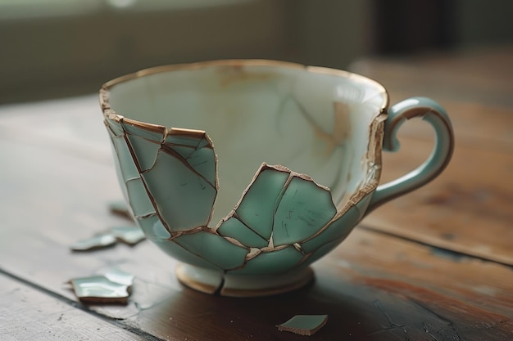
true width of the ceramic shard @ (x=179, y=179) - 26 millimetres
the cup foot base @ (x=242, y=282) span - 42 millimetres
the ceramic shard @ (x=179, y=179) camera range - 330 millimetres
